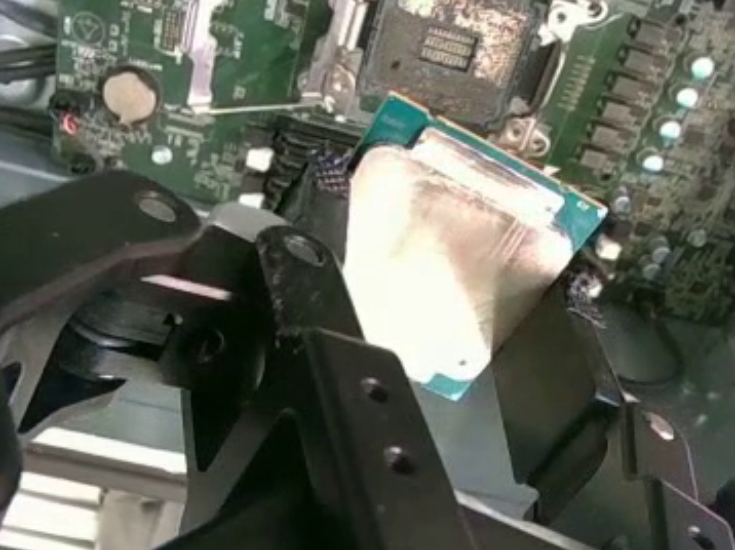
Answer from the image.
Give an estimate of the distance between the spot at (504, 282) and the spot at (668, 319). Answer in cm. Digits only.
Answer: 24.7
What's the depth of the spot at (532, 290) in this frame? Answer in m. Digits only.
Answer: 0.148
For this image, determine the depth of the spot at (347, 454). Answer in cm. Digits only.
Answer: 7.6
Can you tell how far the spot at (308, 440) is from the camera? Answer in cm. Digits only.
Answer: 8.2
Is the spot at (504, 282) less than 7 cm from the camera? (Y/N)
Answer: N
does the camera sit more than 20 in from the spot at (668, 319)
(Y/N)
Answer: N
